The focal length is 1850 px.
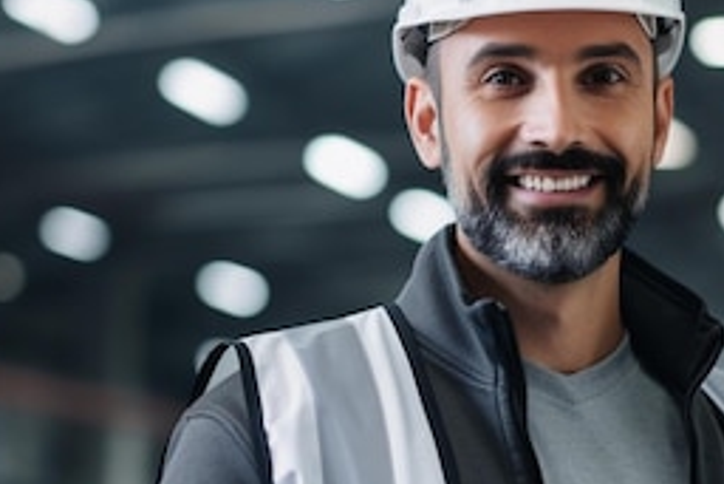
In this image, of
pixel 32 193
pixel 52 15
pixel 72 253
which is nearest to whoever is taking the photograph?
pixel 52 15

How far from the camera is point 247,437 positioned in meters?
1.50

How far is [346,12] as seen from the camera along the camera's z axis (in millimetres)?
9833

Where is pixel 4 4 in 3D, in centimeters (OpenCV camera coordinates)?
(-184, -122, 964)

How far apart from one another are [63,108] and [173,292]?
6391 millimetres

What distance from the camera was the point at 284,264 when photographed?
63.0 ft

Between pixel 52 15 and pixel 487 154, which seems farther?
pixel 52 15

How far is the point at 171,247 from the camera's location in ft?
62.8

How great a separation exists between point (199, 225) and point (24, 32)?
8.25 metres

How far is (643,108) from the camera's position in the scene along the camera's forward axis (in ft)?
5.36

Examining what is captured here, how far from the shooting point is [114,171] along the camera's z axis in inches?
645

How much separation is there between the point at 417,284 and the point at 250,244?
1769 centimetres

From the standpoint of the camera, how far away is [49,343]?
69.3ft

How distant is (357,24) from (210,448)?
839 centimetres

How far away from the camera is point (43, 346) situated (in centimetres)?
2100

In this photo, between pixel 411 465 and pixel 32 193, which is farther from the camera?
pixel 32 193

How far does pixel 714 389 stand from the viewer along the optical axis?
1.79m

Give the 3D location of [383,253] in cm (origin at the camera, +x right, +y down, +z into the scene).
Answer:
(20, 11, 1774)

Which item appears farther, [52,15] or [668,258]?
[668,258]

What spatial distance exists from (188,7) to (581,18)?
26.2ft

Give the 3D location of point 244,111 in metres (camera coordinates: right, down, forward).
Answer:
(-0.90, -1.00, 14.37)

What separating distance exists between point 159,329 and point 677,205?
6.20 meters

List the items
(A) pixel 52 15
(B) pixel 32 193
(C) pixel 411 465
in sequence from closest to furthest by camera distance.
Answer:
(C) pixel 411 465 < (A) pixel 52 15 < (B) pixel 32 193
